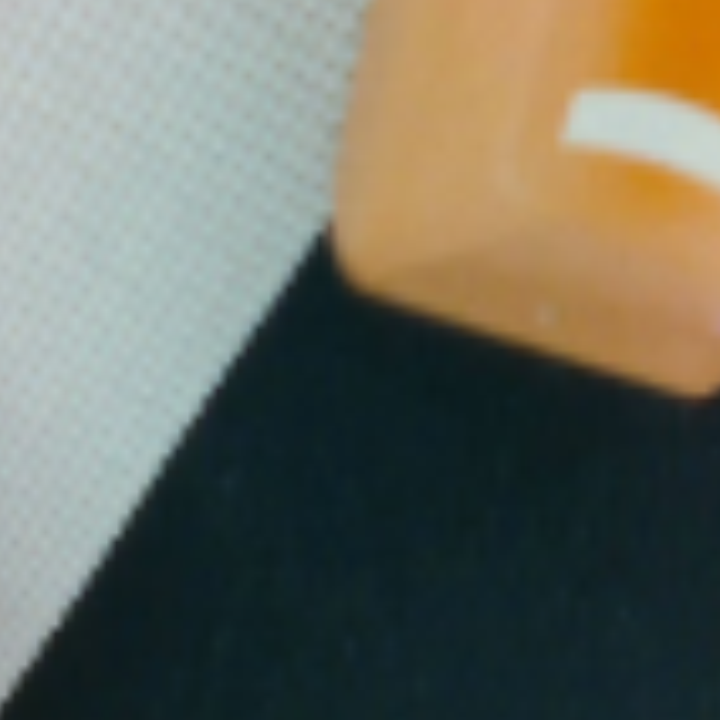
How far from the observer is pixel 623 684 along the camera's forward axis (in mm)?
184

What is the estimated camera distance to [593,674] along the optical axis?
184 mm

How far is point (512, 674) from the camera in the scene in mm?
184

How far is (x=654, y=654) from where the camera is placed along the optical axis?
18.3 centimetres

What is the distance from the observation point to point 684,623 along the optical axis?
0.181 m

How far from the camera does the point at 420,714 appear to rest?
18.7 cm

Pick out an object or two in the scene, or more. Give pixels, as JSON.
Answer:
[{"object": "bread block", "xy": [643, 35]}]
